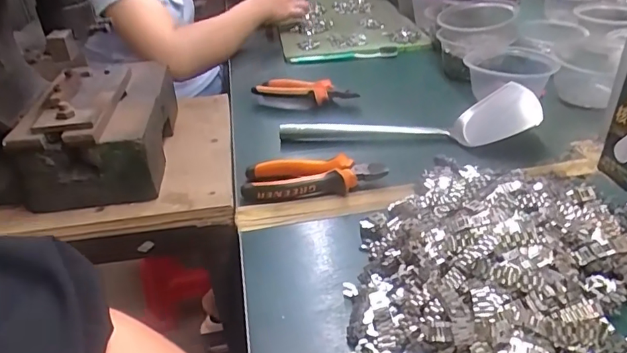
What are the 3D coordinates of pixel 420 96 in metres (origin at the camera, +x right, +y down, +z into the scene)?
(0.197, -0.148, 0.905)

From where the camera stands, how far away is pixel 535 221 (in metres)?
0.405

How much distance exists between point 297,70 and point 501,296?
644mm

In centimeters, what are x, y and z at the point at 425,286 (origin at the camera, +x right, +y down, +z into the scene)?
(8.5, 8.3, 37.0)

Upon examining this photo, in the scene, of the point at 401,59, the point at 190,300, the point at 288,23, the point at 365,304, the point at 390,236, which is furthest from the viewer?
the point at 288,23

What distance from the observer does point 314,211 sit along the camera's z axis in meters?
0.502

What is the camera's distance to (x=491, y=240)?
0.386 meters

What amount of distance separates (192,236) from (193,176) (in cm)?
8.1

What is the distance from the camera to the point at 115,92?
0.589 meters

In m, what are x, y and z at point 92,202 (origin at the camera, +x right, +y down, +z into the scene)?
(-0.245, 0.029, 0.543)

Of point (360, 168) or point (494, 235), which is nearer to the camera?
point (494, 235)

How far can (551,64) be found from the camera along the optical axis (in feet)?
2.125

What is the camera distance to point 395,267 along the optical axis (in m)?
0.404

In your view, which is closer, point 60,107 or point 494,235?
point 494,235

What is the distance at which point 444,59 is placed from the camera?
803mm

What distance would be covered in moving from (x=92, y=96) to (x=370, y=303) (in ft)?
1.311

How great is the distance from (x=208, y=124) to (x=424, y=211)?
1.178 ft

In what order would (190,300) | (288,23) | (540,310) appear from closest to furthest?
(540,310), (190,300), (288,23)

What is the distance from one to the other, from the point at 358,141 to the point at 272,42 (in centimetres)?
54.9

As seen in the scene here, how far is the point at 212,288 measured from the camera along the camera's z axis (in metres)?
0.573

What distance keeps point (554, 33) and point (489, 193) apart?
0.588 metres

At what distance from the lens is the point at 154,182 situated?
0.551 meters

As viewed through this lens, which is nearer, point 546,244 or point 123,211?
point 546,244
